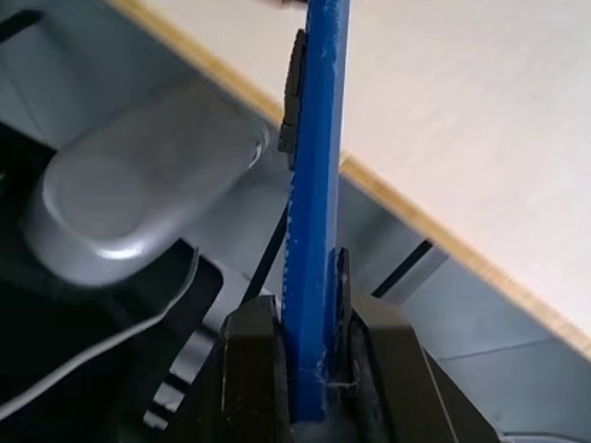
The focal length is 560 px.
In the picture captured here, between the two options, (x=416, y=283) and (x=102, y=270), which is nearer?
(x=102, y=270)

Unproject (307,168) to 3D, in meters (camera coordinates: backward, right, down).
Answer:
(-0.081, 0.002, -0.007)

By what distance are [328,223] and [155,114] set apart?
13.48 inches

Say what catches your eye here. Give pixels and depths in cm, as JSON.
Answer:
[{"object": "blue cutter", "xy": [320, 146], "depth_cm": 8.2}]

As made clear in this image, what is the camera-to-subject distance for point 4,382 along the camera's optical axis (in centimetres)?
38.2

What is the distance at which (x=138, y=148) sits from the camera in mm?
381

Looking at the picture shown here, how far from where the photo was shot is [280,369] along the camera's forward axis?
7.2 cm

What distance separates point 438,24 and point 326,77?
0.136 m

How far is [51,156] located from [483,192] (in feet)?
0.984

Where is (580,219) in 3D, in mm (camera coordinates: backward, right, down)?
(-225, 112, -1)

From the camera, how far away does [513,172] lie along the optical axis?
22.2 centimetres

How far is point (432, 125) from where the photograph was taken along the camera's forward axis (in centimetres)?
21.9

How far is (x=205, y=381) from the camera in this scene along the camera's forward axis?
0.230ft

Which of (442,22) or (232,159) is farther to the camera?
(232,159)

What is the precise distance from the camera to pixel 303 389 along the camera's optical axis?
7.6 cm

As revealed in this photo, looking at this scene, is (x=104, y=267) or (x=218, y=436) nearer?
(x=218, y=436)

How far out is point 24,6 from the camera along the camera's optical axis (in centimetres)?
88.3

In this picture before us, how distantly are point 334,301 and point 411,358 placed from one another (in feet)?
0.045
